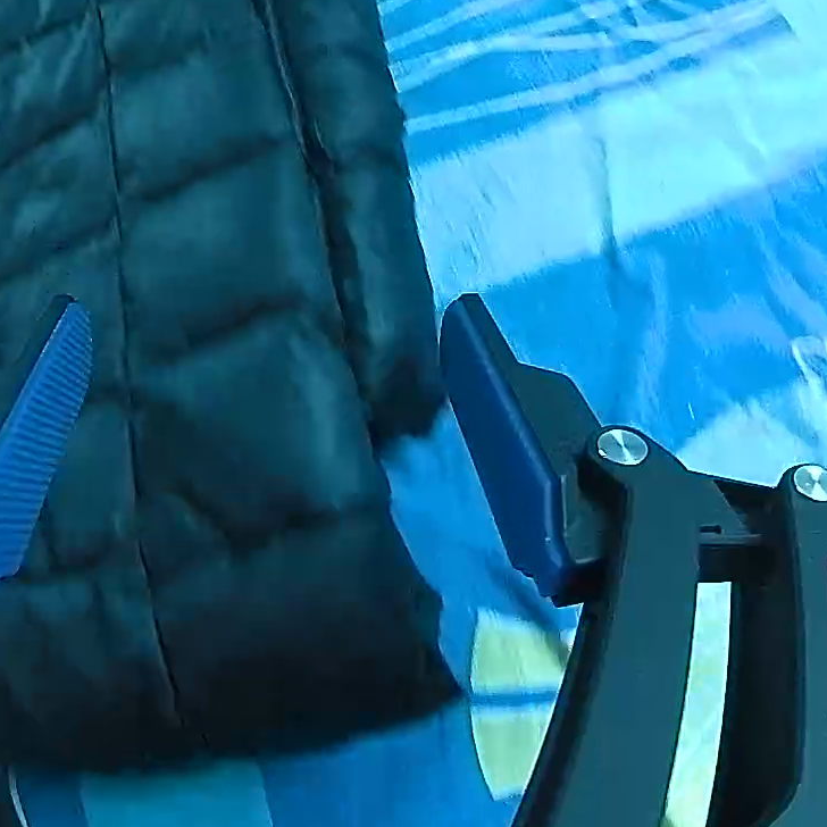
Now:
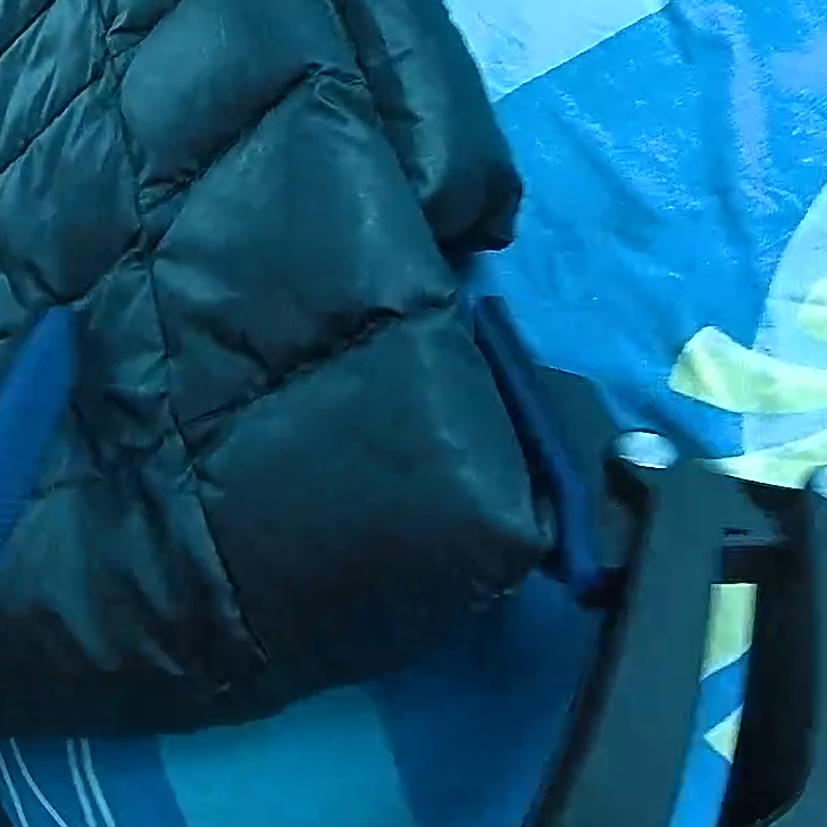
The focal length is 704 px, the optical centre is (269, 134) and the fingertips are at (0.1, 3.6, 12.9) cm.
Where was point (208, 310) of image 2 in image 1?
[179, 472]
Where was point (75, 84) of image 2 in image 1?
[81, 227]
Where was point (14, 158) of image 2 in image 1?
[14, 277]
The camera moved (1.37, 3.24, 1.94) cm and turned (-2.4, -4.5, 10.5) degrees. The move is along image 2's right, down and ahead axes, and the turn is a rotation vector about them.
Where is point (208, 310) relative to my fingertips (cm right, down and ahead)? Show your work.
Match in image 1: (179, 472)
Lens distortion: too large to triangulate
Depth by eye ~ 10.4 cm
Right of the camera = (x - centre x) * depth / focal length = (208 - 269) * 10.4 / 704 = -0.9 cm
Down from the camera = (y - centre y) * depth / focal length = (310 - 134) * 10.4 / 704 = 2.6 cm
From the fingertips = (right, down, depth) - fingertips = (-0.9, 2.6, 10.4) - (0.1, 3.6, 12.9) = (-1.0, -1.0, -2.5) cm
Between the fingers? maybe
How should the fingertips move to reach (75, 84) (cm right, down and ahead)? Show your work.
Match in image 1: (81, 227)
Lens distortion: small
With the camera's turn undone = (81, 227) rotated by (2.4, 4.5, -10.5) degrees = (157, 223)
Shift in y = 223 - 84 = 139 px
Pixels from centre = 223 - 134 = 89 px
Depth = (focal length * move down - pixels from centre * move ahead) / shift = (704 * 3.24 - 89 * 1.94) / 139 = (2280.96 - 172.66) / 139 = 2108.3 / 139 = 15.2 cm
Right of the camera = (x - centre x) * depth / focal length = (75 - 269) * 15.2 / 704 = -4.2 cm
Down from the camera = (y - centre y) * depth / focal length = (84 - 134) * 15.2 / 704 = -1.1 cm
From the fingertips = (right, down, depth) - fingertips = (-4.2, -1.1, 15.2) - (0.1, 3.6, 12.9) = (-4.3, -4.7, 2.3) cm
Between the fingers? no
